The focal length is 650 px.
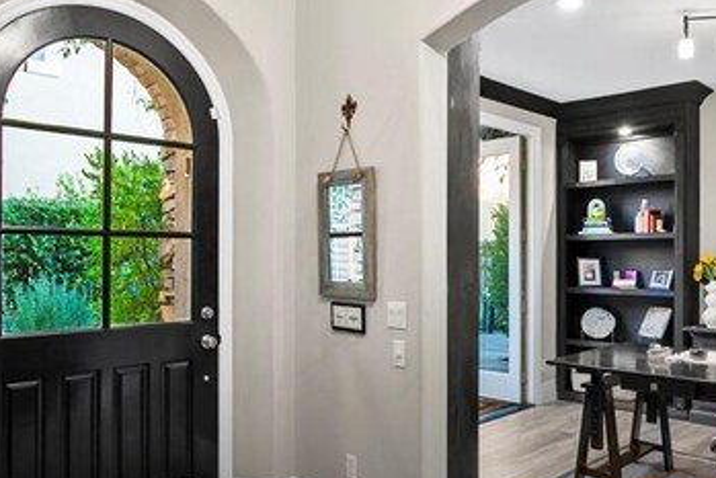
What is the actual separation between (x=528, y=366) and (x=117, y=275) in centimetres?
391

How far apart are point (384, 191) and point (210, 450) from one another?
159 centimetres

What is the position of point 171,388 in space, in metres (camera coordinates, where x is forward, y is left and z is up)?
(3.29, 0.88, -0.72)

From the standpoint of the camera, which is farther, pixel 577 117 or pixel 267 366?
pixel 577 117

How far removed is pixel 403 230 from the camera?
9.70ft

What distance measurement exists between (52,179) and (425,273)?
1658 millimetres

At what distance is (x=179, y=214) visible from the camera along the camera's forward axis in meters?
3.37

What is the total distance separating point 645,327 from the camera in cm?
556

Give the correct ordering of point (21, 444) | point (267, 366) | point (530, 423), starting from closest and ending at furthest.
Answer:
1. point (21, 444)
2. point (267, 366)
3. point (530, 423)

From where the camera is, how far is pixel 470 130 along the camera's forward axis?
323 centimetres

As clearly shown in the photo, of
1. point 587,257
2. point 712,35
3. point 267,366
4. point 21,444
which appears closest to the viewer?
point 21,444

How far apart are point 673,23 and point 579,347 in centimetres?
323

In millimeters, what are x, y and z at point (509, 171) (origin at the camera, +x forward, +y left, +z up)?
(6125, -1466, 649)

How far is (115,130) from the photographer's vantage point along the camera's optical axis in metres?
3.20

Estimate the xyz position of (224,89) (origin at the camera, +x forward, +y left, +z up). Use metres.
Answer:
(3.53, 0.67, 0.77)

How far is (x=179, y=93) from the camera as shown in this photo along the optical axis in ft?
11.0

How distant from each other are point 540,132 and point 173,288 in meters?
3.90

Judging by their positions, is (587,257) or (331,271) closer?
(331,271)

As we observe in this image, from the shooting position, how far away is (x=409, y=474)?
2877mm

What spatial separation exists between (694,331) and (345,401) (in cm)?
333

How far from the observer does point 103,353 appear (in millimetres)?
3097

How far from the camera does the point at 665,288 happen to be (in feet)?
18.1

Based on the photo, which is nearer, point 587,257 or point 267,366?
point 267,366
